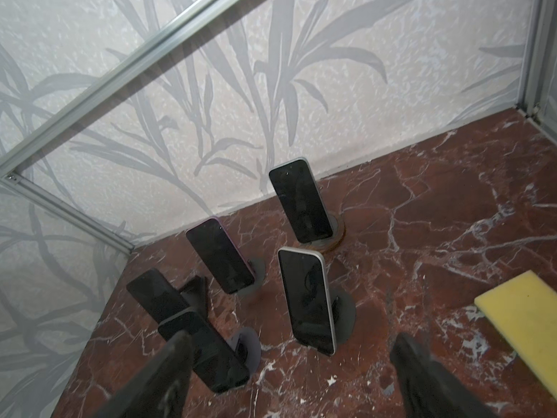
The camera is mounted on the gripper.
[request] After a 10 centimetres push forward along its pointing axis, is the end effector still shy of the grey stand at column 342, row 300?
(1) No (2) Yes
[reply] (2) Yes
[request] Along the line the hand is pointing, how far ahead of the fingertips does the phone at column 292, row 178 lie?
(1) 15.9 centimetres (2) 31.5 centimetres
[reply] (2) 31.5 centimetres
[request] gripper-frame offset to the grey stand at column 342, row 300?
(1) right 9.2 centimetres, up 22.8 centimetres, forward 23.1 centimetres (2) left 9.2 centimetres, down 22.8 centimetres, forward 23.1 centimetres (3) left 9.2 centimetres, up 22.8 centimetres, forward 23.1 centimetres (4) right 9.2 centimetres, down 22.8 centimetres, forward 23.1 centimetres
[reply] (4) right 9.2 centimetres, down 22.8 centimetres, forward 23.1 centimetres
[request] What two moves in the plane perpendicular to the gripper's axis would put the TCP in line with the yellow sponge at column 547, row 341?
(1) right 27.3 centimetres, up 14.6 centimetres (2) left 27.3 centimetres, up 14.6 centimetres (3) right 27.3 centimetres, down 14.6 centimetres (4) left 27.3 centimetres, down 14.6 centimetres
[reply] (3) right 27.3 centimetres, down 14.6 centimetres
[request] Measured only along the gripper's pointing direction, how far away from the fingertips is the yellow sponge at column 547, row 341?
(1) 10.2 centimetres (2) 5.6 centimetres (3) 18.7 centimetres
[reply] (1) 10.2 centimetres
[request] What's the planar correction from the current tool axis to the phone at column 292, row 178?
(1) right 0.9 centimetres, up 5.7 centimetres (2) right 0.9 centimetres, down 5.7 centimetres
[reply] (2) right 0.9 centimetres, down 5.7 centimetres
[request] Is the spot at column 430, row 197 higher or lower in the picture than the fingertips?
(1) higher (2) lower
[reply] (1) higher
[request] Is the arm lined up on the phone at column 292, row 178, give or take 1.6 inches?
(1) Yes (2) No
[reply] (2) No
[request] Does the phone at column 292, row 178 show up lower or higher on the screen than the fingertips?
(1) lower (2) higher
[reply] (2) higher
